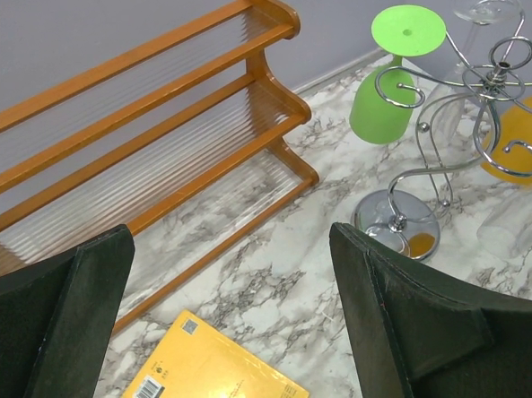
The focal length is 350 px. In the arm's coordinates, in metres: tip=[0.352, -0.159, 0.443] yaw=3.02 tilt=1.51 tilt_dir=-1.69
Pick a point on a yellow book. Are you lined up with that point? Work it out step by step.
Yellow book: pixel (196, 362)
Spot straight below the gripper: (251, 378)
Gap right in the image ≈ -0.079 m
Gap up in the image ≈ 0.022 m
Image right, in the arm's axes = (cos(yaw), sin(yaw)) = (cos(3.02), sin(3.02)) = (-0.993, 0.121)
Image up, in the arm's axes = (-sin(yaw), cos(yaw)) = (-0.121, -0.993)
Move = gap right × image right + gap up × image up = -0.079 × (-0.993, 0.121) + 0.022 × (-0.121, -0.993) = (0.076, -0.031) m
Goal = tip + move = (0.352, -0.159) + (0.076, -0.031) = (0.428, -0.190) m
Distance to move = √(0.076² + (-0.031)²) = 0.082 m
Lined up (within 0.02 m)? 0.082 ≥ 0.02, so no
